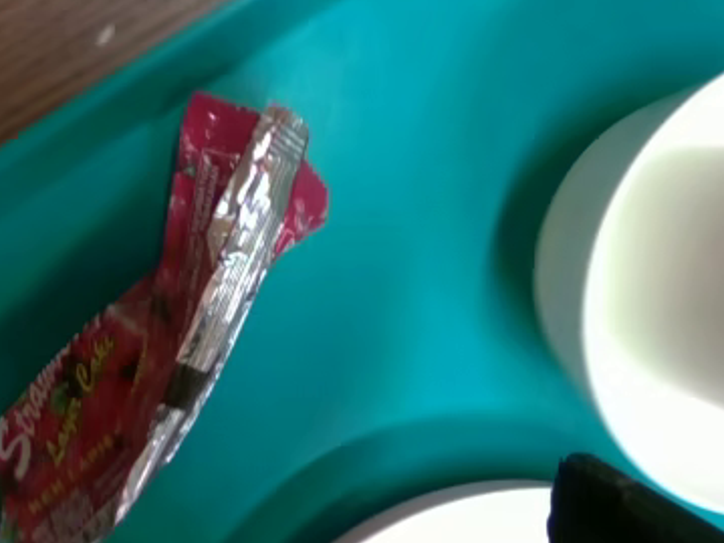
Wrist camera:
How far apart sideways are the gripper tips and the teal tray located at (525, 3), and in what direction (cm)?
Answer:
right by 7.2 cm
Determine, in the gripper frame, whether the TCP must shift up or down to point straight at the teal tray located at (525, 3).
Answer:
up
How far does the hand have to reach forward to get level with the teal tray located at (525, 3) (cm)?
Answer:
13.0 cm
